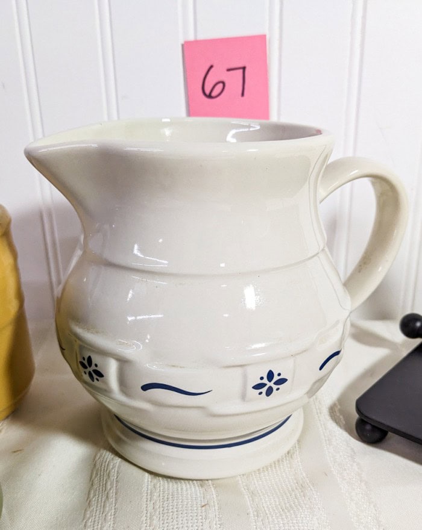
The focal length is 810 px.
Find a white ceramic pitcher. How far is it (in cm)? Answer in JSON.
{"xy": [209, 280], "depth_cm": 32.5}
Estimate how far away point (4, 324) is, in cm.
39.6
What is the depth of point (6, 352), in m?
0.402
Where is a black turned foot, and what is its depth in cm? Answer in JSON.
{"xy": [369, 432], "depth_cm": 39.0}
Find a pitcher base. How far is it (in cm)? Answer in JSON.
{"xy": [201, 450], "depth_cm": 36.3}
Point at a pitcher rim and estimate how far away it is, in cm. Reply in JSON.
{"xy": [181, 145], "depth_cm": 31.1}
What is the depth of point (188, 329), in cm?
32.4
